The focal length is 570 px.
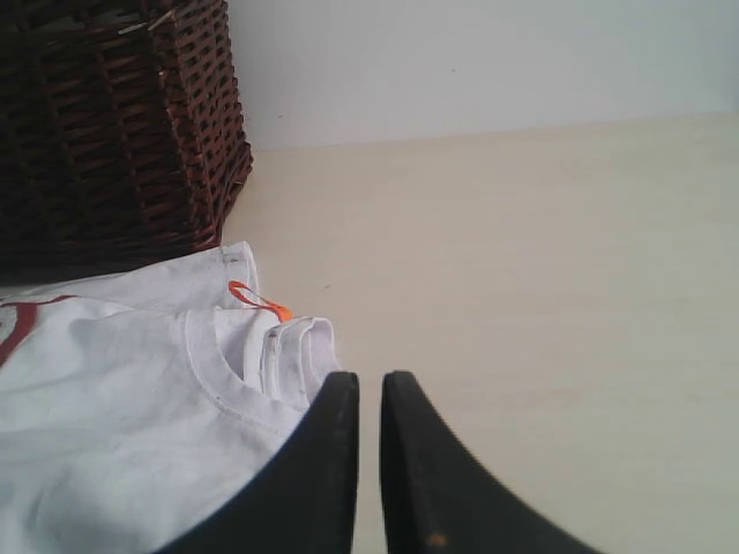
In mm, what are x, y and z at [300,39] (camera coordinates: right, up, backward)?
(-73, 235, -625)

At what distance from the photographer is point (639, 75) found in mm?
641

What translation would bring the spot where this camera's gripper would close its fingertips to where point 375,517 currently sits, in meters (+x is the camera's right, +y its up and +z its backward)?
(0.005, -0.098, -0.163)

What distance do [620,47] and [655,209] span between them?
0.220 metres

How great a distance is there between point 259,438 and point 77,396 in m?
0.108

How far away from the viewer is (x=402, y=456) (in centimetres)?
8.5

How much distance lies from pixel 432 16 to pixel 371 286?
1.083 ft

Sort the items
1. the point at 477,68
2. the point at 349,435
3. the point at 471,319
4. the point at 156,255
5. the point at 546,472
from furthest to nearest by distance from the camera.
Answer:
the point at 477,68 → the point at 156,255 → the point at 471,319 → the point at 546,472 → the point at 349,435

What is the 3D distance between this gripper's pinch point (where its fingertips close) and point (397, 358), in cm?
25.8

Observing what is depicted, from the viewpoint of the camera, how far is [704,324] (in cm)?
38.0

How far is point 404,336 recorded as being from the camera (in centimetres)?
39.3

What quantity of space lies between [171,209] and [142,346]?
5.69 inches

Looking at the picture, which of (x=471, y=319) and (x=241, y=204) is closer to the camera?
(x=471, y=319)

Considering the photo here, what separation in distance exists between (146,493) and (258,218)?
30.9 centimetres

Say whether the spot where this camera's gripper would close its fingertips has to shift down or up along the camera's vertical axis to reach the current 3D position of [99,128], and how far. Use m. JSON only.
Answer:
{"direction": "up", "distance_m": 0.125}

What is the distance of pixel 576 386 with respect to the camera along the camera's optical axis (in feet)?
1.129

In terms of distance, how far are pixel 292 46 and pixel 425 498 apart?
62.2 cm

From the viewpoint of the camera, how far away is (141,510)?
0.277 meters

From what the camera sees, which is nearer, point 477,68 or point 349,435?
point 349,435

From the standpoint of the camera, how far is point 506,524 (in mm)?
66

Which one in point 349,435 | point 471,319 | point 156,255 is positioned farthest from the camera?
point 156,255

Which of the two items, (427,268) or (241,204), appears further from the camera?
(241,204)

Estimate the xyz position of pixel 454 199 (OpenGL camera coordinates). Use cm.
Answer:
(8.4, 5.4, -55.4)

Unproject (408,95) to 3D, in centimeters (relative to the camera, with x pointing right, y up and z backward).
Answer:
(4.7, 18.5, -66.0)

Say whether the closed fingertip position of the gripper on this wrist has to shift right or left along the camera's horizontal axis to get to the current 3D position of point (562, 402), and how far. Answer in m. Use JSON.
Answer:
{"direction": "right", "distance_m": 0.115}

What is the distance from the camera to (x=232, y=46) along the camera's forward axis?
0.631m

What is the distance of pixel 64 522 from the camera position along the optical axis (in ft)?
0.885
